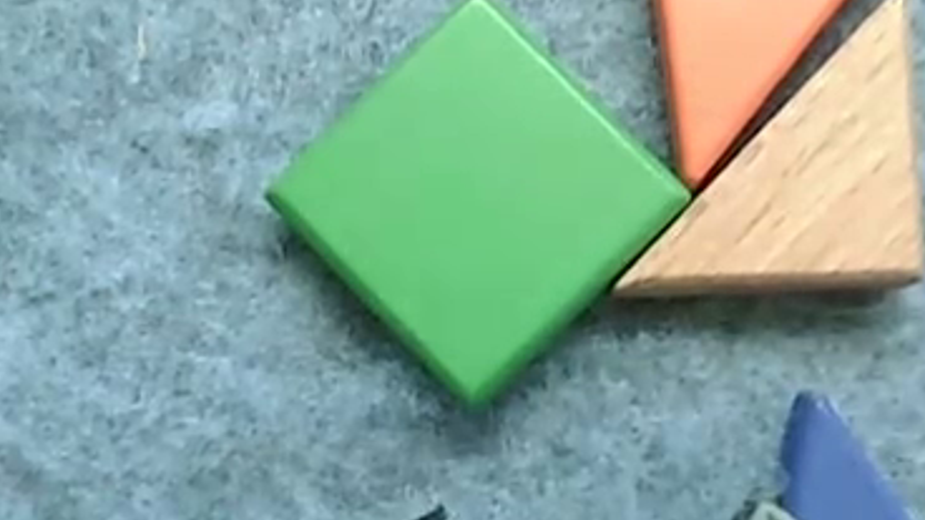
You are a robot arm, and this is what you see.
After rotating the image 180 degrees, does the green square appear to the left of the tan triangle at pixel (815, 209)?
no
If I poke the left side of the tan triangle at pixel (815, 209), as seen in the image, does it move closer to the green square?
no
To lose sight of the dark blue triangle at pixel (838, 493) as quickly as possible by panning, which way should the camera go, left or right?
left
